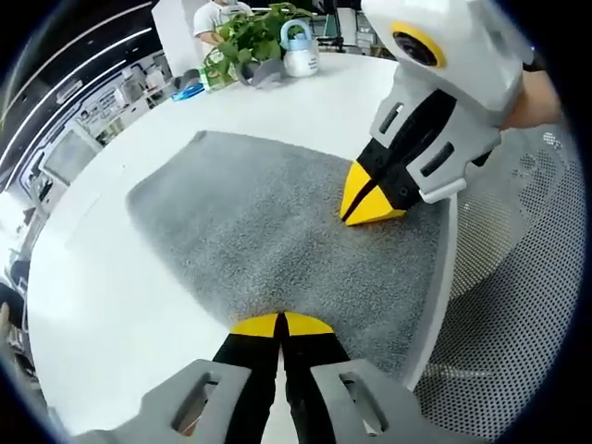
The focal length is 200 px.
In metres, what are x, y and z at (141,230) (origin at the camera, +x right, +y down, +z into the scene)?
(-0.180, 0.008, 0.193)

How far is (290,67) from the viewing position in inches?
18.39

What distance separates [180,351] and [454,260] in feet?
0.810

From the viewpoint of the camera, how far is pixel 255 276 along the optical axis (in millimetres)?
136

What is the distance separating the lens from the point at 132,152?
373 millimetres

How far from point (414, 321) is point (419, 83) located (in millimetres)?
160

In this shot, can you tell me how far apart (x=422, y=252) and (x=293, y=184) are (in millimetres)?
131

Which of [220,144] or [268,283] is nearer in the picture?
[268,283]

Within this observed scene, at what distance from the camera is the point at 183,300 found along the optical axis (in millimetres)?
141

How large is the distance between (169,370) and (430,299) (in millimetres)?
215

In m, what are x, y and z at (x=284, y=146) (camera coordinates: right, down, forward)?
(-0.004, -0.094, 0.224)

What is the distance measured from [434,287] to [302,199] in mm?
136

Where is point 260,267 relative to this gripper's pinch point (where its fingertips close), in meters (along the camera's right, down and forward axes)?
(-0.018, -0.019, 0.015)

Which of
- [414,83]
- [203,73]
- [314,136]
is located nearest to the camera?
[414,83]

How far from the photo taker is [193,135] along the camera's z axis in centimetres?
31.9

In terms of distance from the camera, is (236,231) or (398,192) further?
(236,231)

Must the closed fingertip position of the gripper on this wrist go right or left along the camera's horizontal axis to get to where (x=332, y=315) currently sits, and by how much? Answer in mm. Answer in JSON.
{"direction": "right", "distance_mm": 31}

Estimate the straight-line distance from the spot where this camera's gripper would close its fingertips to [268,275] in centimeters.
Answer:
2.1

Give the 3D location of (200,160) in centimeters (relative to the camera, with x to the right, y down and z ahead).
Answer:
(-12.0, -8.8, 23.9)

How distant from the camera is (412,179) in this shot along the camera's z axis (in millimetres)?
99

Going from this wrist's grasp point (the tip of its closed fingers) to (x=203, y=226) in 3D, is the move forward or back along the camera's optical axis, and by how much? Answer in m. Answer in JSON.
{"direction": "forward", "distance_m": 0.046}

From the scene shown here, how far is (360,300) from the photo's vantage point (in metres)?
0.117

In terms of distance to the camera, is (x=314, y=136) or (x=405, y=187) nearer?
(x=405, y=187)

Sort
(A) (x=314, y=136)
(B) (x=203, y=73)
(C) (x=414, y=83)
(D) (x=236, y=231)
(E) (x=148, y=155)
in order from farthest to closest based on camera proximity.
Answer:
(B) (x=203, y=73) > (E) (x=148, y=155) > (A) (x=314, y=136) > (D) (x=236, y=231) > (C) (x=414, y=83)

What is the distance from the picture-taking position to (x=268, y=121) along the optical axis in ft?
0.989

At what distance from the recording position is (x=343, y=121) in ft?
0.902

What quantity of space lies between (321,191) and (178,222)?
147 mm
